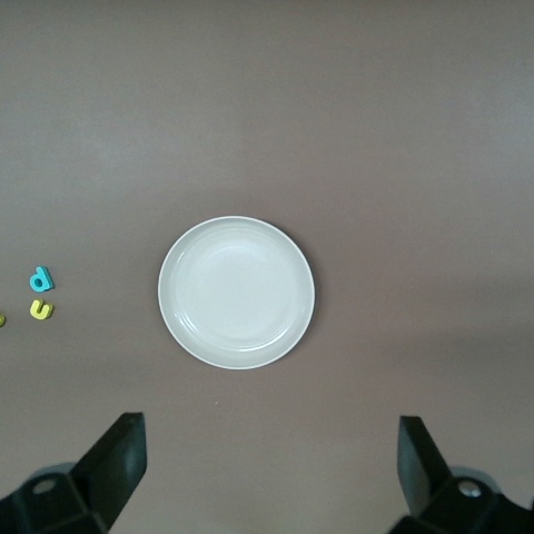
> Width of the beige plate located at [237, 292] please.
I'd say 20.1 centimeters.
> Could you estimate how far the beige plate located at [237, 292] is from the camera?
Estimated at 56.2 centimeters.
